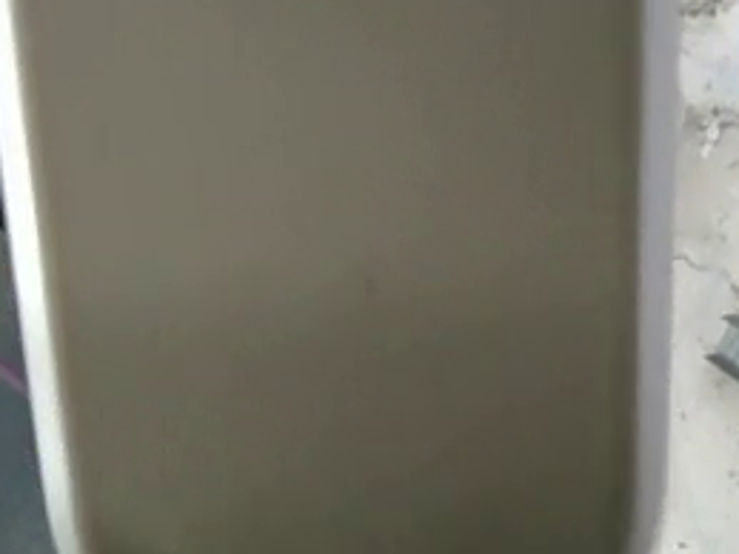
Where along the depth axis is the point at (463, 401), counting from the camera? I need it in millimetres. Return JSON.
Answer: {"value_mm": 65}
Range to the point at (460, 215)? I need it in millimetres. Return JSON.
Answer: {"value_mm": 64}
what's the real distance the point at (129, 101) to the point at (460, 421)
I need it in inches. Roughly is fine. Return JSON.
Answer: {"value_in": 1}
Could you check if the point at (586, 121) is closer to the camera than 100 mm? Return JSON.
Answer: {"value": true}
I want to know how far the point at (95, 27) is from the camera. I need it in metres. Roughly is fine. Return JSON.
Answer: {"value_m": 0.06}
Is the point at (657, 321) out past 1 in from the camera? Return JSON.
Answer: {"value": true}
